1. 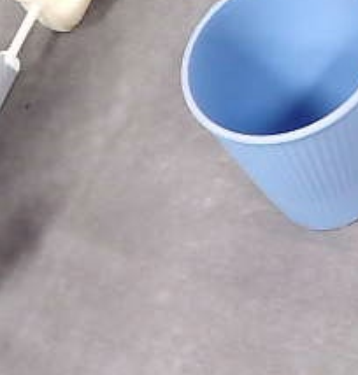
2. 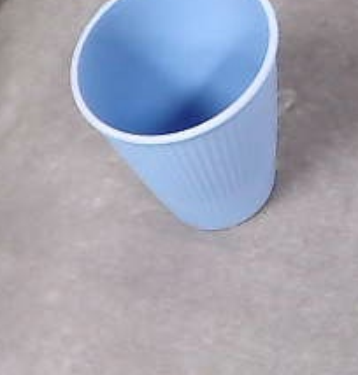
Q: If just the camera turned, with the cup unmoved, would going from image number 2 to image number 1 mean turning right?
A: no
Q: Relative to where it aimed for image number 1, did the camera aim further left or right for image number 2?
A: right
